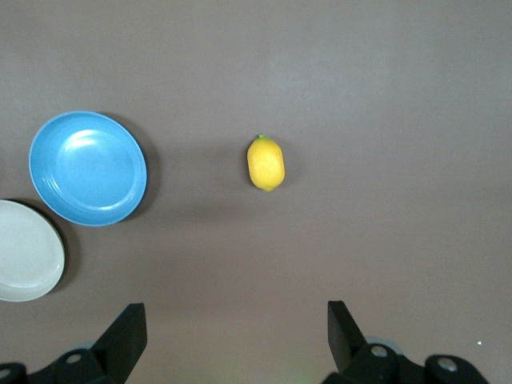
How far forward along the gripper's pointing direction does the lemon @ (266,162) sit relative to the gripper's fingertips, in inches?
The axial distance from the jaws to the lemon @ (266,162) is 13.1 inches.
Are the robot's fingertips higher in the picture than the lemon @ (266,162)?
No.
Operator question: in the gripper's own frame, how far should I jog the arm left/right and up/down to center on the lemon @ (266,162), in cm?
Aligning the claw with the lemon @ (266,162) in the tool frame takes 2.7 centimeters to the right and 7.1 centimeters up.
